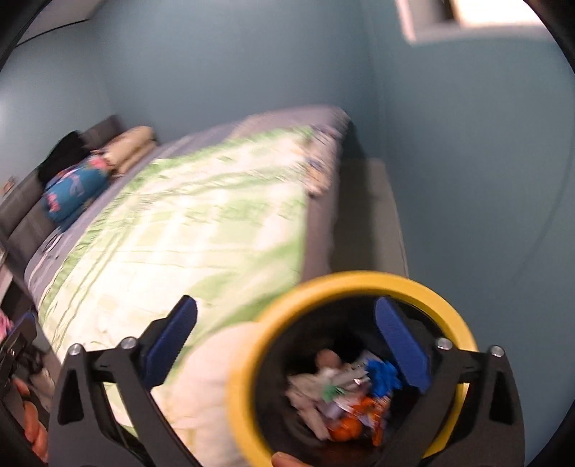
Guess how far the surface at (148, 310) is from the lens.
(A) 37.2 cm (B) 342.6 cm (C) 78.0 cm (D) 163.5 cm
(A)
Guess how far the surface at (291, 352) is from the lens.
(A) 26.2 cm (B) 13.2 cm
(A)
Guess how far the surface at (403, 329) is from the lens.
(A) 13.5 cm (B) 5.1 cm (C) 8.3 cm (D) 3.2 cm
(C)
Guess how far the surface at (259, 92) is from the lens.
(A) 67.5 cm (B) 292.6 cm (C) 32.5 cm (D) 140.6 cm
(D)
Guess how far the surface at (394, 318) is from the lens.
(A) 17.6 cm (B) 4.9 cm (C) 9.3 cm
(C)
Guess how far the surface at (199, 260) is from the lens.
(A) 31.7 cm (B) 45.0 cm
(B)
